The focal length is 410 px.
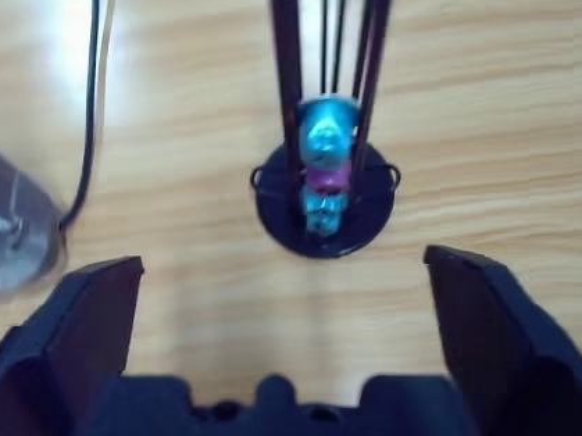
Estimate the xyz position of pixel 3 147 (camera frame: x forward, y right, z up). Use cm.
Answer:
(37.9, -26.3, 6.4)

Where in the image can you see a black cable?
(93, 53)

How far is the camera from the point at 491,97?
0.37m

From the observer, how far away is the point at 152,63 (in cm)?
40.5

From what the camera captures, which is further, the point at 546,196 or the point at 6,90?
the point at 6,90

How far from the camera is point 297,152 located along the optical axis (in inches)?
9.63

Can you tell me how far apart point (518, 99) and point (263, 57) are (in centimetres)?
22.2

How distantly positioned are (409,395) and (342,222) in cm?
27.1

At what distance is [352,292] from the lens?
311 millimetres

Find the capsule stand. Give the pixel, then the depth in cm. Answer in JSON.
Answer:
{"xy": [327, 204], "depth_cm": 26.3}

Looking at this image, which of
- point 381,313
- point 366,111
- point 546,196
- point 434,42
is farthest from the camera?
point 434,42

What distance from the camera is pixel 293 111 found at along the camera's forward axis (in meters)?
0.22

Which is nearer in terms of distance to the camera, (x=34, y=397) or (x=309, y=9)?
(x=34, y=397)

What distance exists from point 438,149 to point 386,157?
42mm

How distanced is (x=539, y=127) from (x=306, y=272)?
0.23 m

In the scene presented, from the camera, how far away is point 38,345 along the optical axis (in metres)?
0.07

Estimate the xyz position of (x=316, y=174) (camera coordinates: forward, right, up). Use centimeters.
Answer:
(22.9, 1.3, 2.3)

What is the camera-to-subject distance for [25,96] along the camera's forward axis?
39.9cm

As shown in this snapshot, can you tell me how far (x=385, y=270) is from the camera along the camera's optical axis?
0.32m
